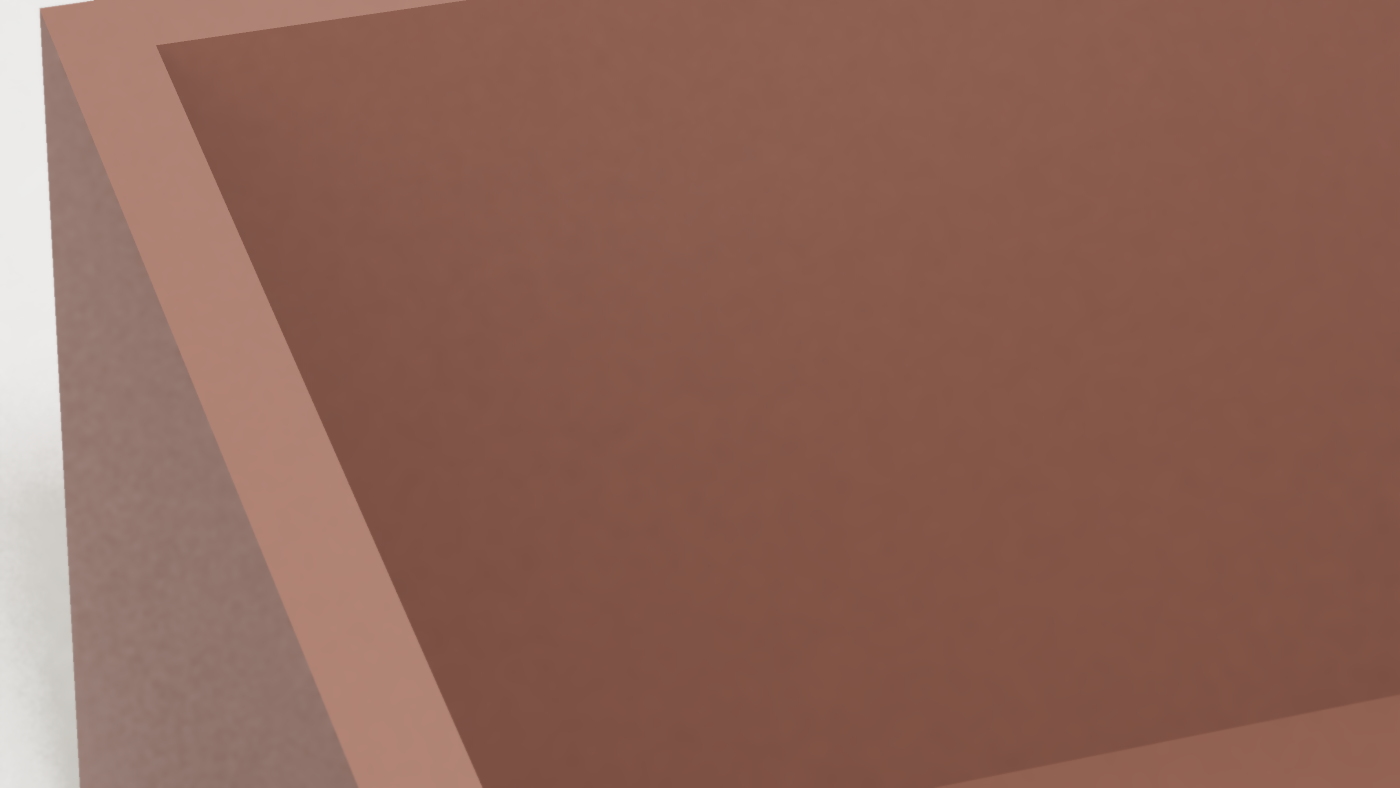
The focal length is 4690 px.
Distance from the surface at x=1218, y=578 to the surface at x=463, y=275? 109 millimetres
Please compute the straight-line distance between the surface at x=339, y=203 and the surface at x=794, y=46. 48 millimetres
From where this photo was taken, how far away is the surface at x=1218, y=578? 535 millimetres
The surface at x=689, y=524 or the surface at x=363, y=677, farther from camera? the surface at x=689, y=524
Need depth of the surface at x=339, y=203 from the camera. 463 millimetres
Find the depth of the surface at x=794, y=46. 470 millimetres
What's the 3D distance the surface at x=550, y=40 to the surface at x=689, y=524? 67 millimetres
